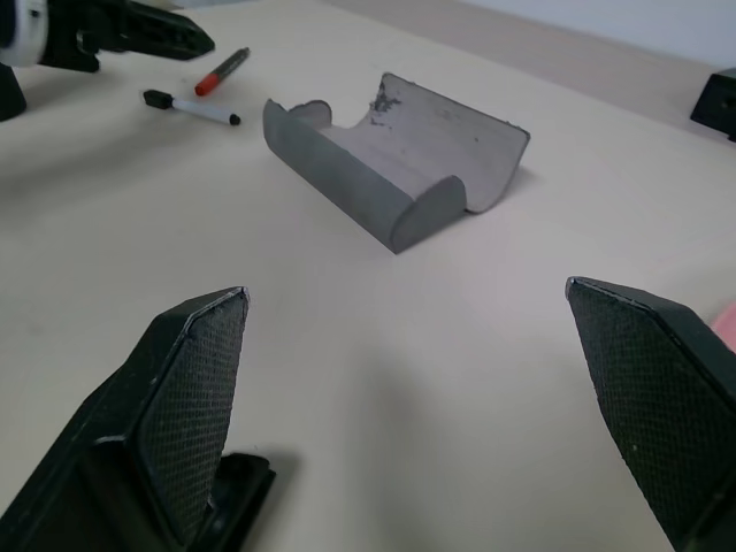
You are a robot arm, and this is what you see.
The surface at (x=193, y=39) or the surface at (x=206, y=373), farther from camera? the surface at (x=193, y=39)
What depth does the camera see the surface at (x=20, y=345) at? Roughly is fine. ~215 millimeters
Need to know if the surface at (x=422, y=266) is further from the camera than the surface at (x=205, y=352). yes
